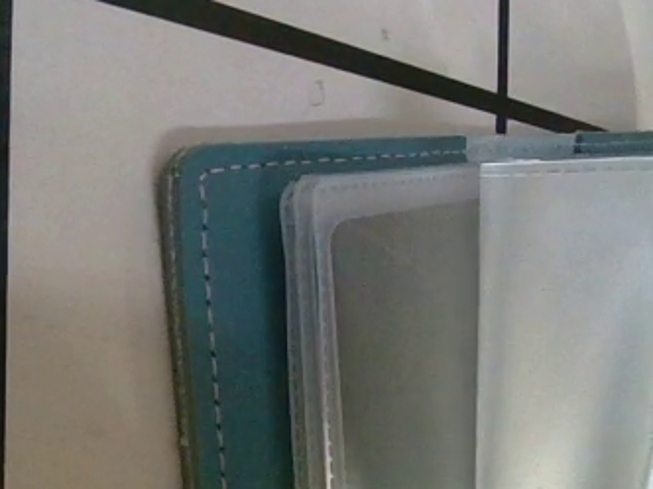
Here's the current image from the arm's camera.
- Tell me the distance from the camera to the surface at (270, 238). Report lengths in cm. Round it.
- 9 cm
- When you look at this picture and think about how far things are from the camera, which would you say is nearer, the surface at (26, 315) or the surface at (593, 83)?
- The surface at (26, 315)
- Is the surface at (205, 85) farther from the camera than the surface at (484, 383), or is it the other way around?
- The surface at (484, 383)
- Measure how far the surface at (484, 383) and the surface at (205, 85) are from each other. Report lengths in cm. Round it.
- 7 cm
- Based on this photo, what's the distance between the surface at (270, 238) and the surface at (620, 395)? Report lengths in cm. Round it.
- 11 cm
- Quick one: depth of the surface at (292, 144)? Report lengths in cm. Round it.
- 10 cm
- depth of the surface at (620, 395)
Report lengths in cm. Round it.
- 17 cm
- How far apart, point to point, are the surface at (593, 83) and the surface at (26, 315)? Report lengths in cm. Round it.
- 14 cm
